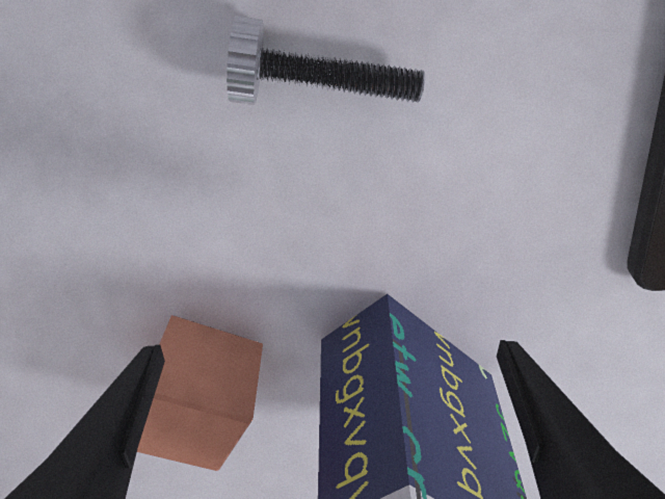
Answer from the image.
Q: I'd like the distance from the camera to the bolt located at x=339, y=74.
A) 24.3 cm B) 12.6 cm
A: B
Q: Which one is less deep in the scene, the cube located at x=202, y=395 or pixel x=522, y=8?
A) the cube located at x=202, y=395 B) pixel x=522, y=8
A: B
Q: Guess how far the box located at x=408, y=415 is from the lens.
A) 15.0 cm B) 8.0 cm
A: A
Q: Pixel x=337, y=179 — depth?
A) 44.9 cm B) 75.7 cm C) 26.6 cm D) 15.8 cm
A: D
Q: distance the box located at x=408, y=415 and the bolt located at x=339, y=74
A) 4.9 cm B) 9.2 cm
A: B
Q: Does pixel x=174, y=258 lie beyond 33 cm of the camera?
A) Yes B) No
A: B
